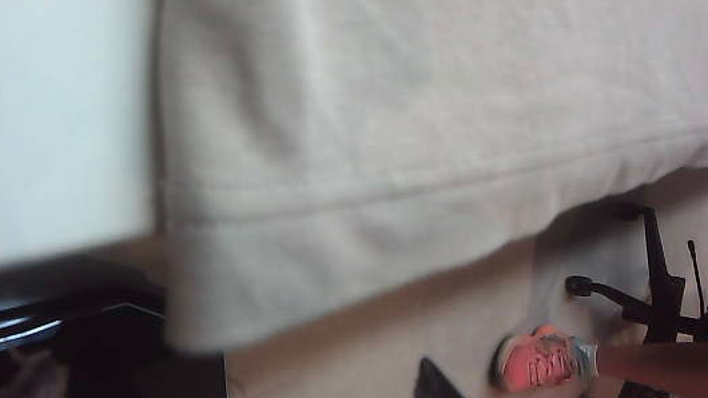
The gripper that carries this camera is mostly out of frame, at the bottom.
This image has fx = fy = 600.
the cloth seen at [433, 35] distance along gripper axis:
0.060 metres
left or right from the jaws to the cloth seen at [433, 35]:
right
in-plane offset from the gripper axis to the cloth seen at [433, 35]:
0.039 metres to the right, then 0.035 metres up
